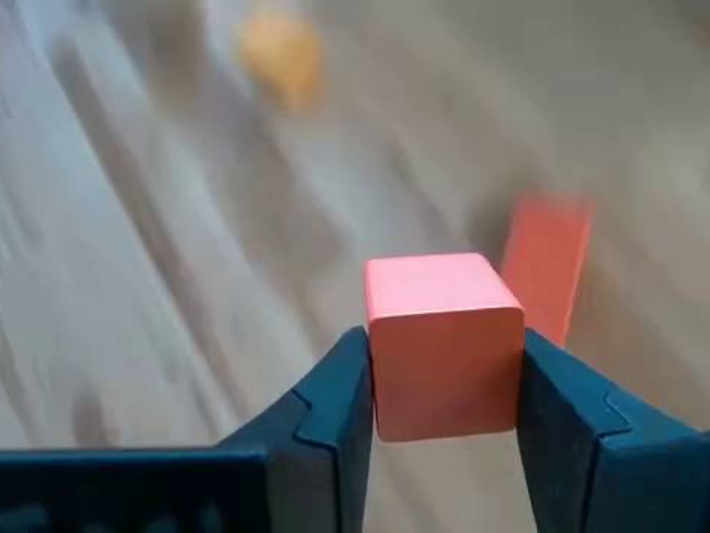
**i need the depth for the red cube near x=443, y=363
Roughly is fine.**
Approx. 9 cm.

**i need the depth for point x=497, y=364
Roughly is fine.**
Approx. 9 cm.

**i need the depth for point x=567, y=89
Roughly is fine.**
Approx. 22 cm.

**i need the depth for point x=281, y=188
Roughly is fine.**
Approx. 24 cm.

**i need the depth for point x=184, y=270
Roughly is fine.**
Approx. 25 cm.

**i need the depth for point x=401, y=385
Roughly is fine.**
Approx. 9 cm.

